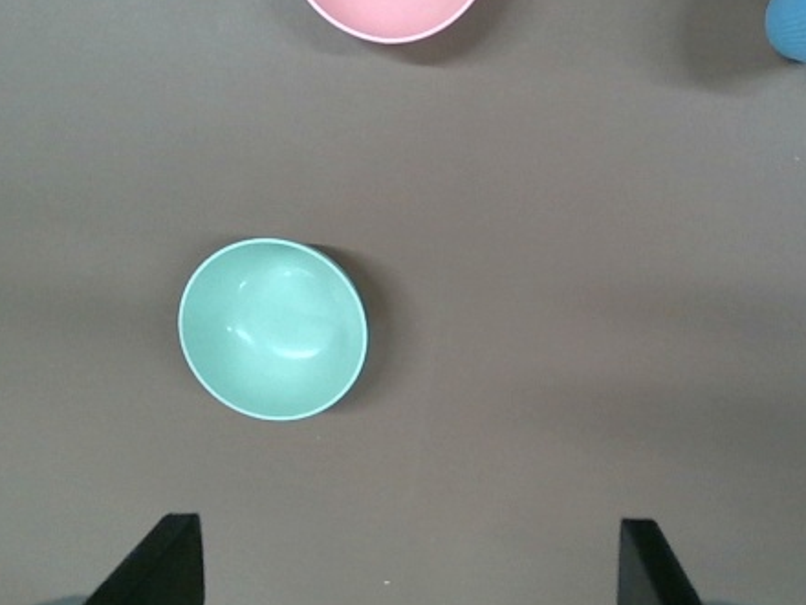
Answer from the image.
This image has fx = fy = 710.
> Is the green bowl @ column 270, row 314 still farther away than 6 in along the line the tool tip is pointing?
yep
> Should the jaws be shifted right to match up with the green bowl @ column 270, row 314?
nope
